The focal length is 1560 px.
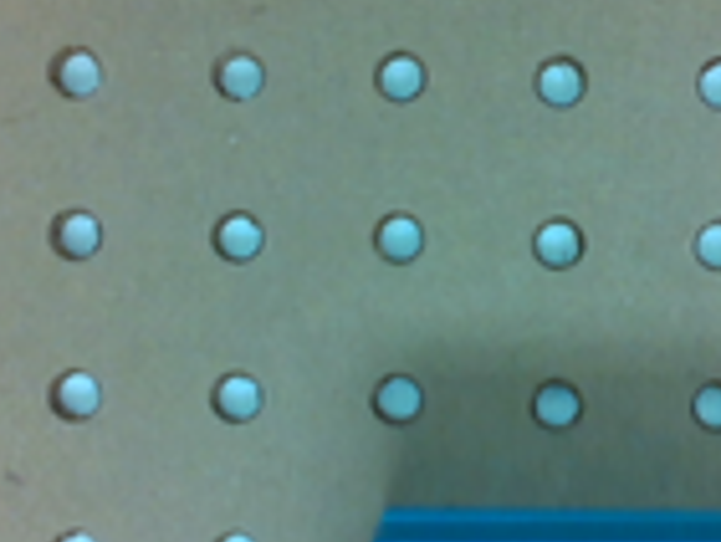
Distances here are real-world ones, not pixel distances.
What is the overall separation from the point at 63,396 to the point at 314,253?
0.146 ft

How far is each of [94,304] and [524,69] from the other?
2.95 inches

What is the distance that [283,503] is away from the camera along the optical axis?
0.791ft

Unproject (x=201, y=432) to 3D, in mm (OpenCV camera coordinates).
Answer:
(-24, 25, 242)

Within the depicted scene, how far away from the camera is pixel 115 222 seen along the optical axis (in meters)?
0.243

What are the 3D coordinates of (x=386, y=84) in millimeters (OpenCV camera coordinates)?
(4, -29, 243)

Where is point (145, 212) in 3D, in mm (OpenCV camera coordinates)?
(-33, -9, 243)

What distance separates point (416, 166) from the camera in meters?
0.240

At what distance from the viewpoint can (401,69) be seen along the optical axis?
0.243m

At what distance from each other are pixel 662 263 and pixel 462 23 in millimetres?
48

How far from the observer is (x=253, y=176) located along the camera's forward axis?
0.793ft

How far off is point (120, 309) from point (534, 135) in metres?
0.069

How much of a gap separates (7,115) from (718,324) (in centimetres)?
11.3

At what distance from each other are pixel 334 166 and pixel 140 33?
0.118 ft

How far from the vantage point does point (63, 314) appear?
24.3 cm

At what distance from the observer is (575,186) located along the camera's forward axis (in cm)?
23.9

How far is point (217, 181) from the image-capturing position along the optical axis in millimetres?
242

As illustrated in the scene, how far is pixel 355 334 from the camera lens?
241mm
